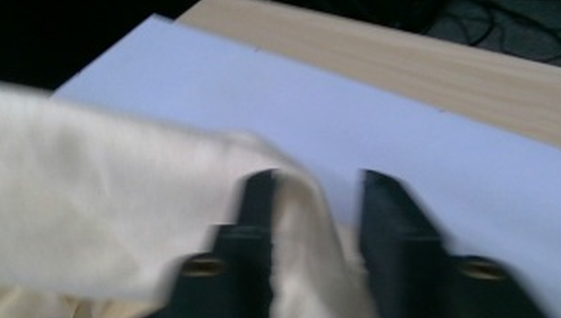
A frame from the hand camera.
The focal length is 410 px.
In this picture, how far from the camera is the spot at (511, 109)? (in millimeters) Looks like 308 mm.
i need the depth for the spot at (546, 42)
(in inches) Around 50.4 in.
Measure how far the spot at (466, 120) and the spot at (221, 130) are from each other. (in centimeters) Around 19.3 cm, point to point.
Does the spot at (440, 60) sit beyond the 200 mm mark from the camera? yes
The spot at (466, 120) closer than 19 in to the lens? yes
